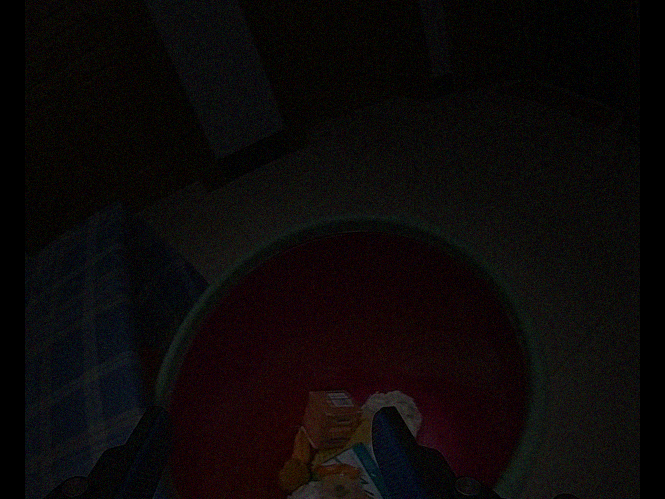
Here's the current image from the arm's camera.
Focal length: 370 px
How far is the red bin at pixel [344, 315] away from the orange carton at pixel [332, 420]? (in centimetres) About 11.4 cm.
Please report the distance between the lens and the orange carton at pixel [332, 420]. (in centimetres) About 34.0 cm.
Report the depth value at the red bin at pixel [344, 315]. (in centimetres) About 31.6 cm.
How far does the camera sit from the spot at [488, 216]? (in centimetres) About 111.9 cm.
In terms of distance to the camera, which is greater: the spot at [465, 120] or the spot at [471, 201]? The spot at [465, 120].
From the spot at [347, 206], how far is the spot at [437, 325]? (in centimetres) About 103.7 cm.
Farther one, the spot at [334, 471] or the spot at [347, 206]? The spot at [347, 206].
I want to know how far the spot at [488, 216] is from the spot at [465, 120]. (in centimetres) About 84.1 cm.
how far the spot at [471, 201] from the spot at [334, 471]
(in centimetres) About 108.3 cm.
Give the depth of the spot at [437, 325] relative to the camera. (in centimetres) About 28.5 cm.
